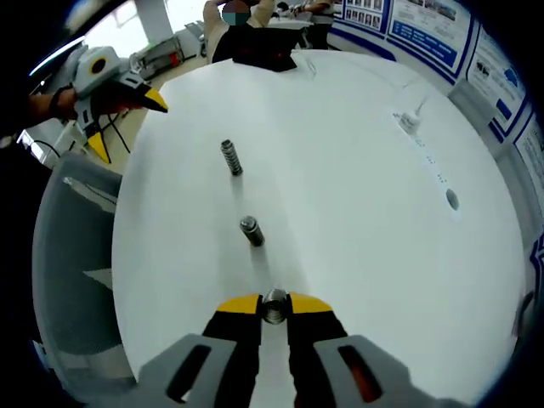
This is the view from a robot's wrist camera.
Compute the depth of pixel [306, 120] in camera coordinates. 10.8 inches
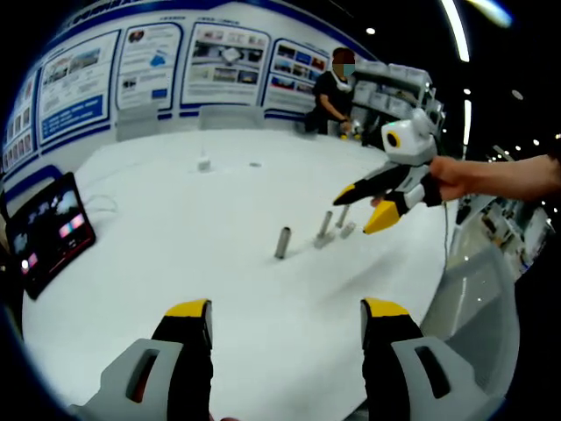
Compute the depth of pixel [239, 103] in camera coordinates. 75.1 inches
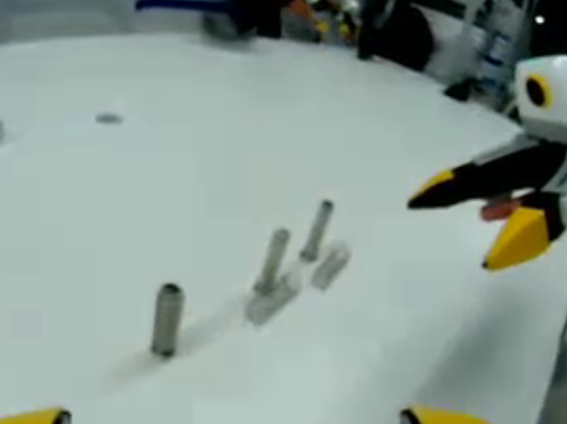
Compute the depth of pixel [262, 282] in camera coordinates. 11.9 inches
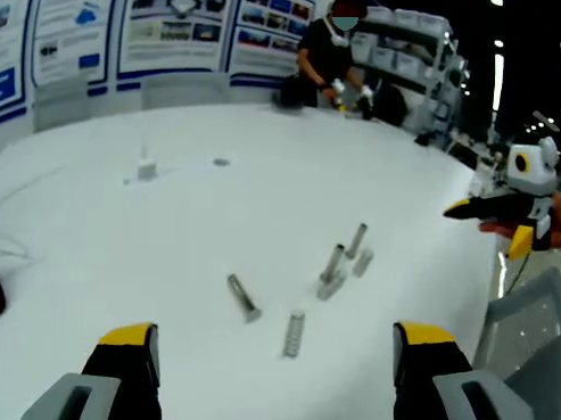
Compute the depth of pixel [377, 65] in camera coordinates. 81.7 inches
